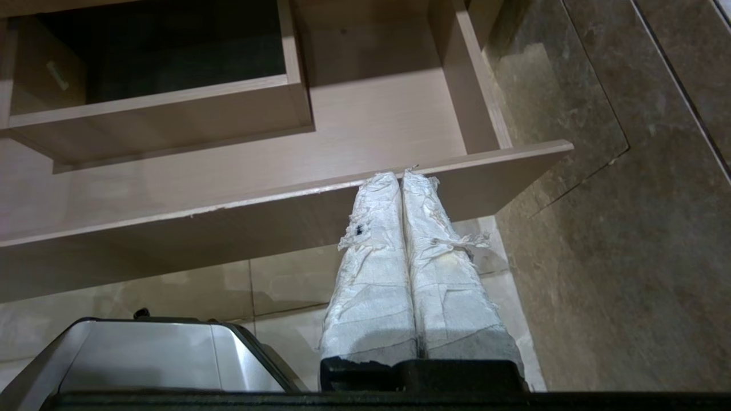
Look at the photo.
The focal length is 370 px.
The surface at column 254, row 359 sits 20.7in from the camera.
The estimated depth of the surface at column 307, row 321 from the camera is 29.4in.
Of the surface at column 301, row 331 and the surface at column 129, row 367, the one farther from the camera is the surface at column 301, row 331.
The depth at the surface at column 101, row 341 is 20.6in.
The range from the camera to the surface at column 219, row 271 is 30.6in.
From where the picture was taken, the surface at column 177, row 335 is about 20.7in away.
Measured point to point, the surface at column 129, row 367 and the surface at column 254, row 359 are 6.9in apart.
